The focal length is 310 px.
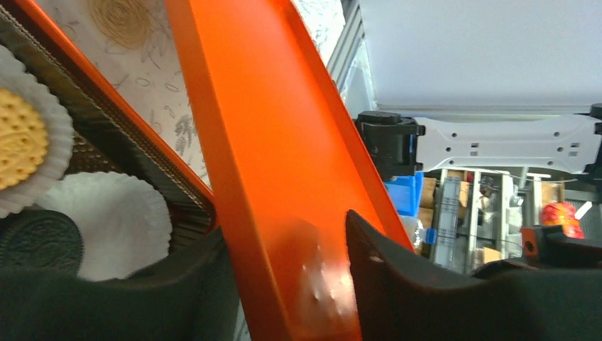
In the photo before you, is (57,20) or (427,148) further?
(427,148)

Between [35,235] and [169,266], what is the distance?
11.8cm

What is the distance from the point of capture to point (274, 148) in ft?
0.486

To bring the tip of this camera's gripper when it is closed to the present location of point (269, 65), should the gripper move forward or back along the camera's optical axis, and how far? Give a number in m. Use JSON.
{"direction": "forward", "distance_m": 0.039}

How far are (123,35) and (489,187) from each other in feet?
11.137

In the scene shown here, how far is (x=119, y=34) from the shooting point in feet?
0.642

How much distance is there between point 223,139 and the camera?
0.345 ft

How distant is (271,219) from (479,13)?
0.612m

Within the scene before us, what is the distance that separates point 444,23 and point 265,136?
58.0 centimetres

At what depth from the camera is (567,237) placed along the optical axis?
0.153 metres

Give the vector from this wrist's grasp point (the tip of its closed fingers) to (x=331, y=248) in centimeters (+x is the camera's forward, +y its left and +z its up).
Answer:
(0.0, -1.6, -1.8)

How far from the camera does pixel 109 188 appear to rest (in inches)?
7.27

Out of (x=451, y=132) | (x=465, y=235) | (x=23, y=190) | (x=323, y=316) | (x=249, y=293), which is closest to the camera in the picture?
(x=249, y=293)

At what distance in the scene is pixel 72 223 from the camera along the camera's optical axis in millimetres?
166

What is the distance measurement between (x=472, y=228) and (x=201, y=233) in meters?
3.187

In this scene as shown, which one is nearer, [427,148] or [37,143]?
[37,143]

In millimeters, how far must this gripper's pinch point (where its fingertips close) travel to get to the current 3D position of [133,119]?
95

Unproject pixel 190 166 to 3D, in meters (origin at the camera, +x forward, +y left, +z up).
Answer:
(0.261, 0.096, 0.006)

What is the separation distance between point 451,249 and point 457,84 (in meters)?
2.661

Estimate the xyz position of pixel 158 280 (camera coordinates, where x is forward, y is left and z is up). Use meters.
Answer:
(0.062, 0.030, -0.022)

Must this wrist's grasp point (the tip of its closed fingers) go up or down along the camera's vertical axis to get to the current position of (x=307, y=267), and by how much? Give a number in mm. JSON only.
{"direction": "down", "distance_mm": 20}

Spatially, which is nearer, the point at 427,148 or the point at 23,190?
the point at 23,190

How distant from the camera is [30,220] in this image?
0.144 m

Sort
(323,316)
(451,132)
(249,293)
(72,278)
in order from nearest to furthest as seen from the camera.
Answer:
(72,278)
(249,293)
(323,316)
(451,132)

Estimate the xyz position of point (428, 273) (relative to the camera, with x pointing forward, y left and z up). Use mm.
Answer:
(71, -29, -23)

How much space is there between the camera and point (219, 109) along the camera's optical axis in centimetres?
10.8

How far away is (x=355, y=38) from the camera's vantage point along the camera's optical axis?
59.8cm
